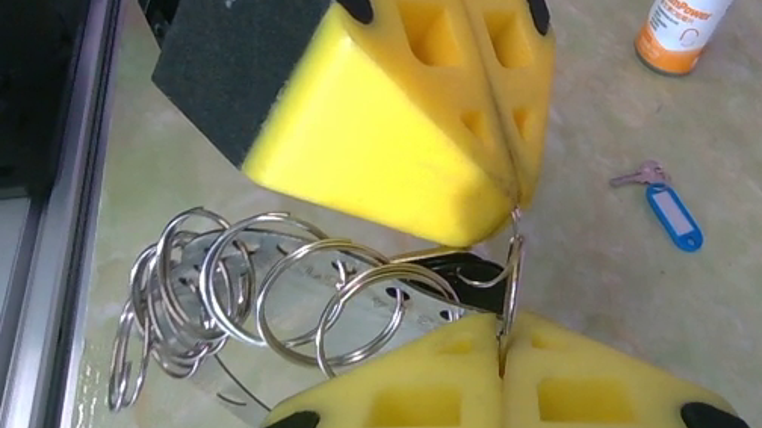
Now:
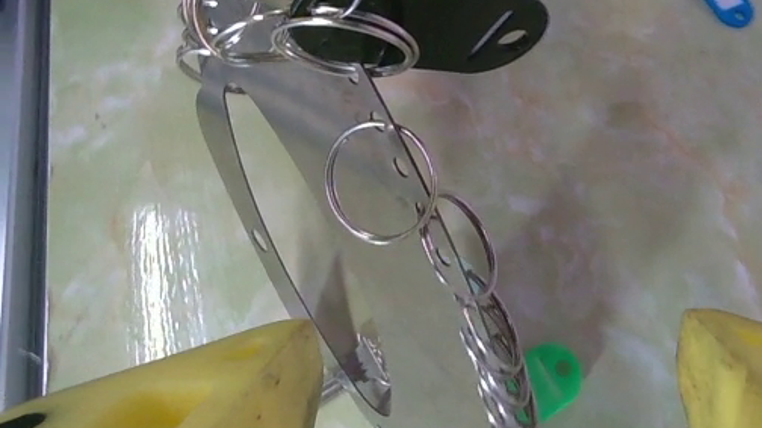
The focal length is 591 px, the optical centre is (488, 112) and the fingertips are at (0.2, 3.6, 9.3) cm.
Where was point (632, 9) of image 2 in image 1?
[605, 229]
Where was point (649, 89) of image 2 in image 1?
[618, 304]
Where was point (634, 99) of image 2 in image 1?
[605, 311]
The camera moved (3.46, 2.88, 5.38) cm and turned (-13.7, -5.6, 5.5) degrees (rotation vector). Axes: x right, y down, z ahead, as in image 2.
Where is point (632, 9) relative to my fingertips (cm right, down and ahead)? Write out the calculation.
Match in image 1: (605, 229)
Lens distortion: small
With the camera's turn undone = (605, 229) rotated by (13.7, 5.6, -5.5) degrees = (668, 73)
Disparity in y = 73 - 9 = 64 px
Pixels from centre = 73 - 112 = -39 px
Depth = (focal length * move down - pixels from centre * move ahead) / disparity = (591 * 2.88 - (-39) * 5.38) / 64 = (1702.08 - (-209.82)) / 64 = 1911.9 / 64 = 29.9 cm
Right of the camera = (x - centre x) * depth / focal length = (632 - 488) * 29.9 / 591 = 7.3 cm
Down from the camera = (y - centre y) * depth / focal length = (9 - 112) * 29.9 / 591 = -5.2 cm
From the fingertips = (right, down, depth) - fingertips = (7.3, -5.2, 29.9) - (0.2, 3.6, 9.3) = (7.1, -8.8, 20.6) cm
Between the fingers? no
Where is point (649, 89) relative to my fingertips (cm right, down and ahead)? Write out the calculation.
Match in image 1: (618, 304)
Lens distortion: small
With the camera's turn undone = (618, 304) rotated by (13.7, 5.6, -5.5) degrees = (684, 144)
Disparity in y = 144 - 89 = 55 px
Pixels from centre = 144 - 112 = 32 px
Depth = (focal length * move down - pixels from centre * move ahead) / disparity = (591 * 2.88 - 32 * 5.38) / 55 = (1702.08 - 172.16) / 55 = 1529.92 / 55 = 27.8 cm
Right of the camera = (x - centre x) * depth / focal length = (649 - 488) * 27.8 / 591 = 7.6 cm
Down from the camera = (y - centre y) * depth / focal length = (89 - 112) * 27.8 / 591 = -1.1 cm
From the fingertips = (right, down, depth) - fingertips = (7.6, -1.1, 27.8) - (0.2, 3.6, 9.3) = (7.4, -4.7, 18.5) cm
Between the fingers? no
